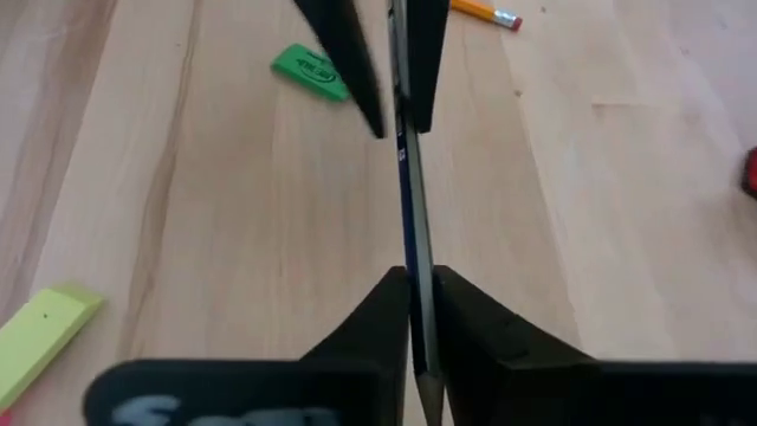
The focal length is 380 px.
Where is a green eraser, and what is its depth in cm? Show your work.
Position in the image: (53, 315)
Opposite edges: (11, 318), (53, 357)
Apparent size = √((53 − 11)² + (357 − 318)²) = 57 px
True size ≈ 2.2 cm
Distance = focal length × true size ÷ apparent size = 380 × 2.2 ÷ 57 = 14.7 cm
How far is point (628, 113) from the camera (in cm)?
23.5
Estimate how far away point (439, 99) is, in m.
0.222
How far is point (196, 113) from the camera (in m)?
0.200
